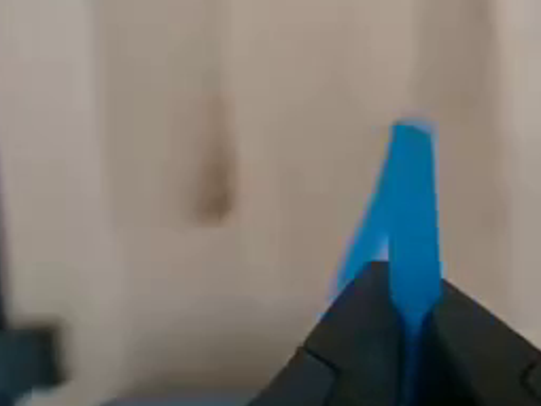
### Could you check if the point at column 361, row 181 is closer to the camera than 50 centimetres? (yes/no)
yes

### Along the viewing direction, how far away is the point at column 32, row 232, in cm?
26.5 centimetres

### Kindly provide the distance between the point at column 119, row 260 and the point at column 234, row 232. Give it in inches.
1.8 inches

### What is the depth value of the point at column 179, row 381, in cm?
25.9 centimetres

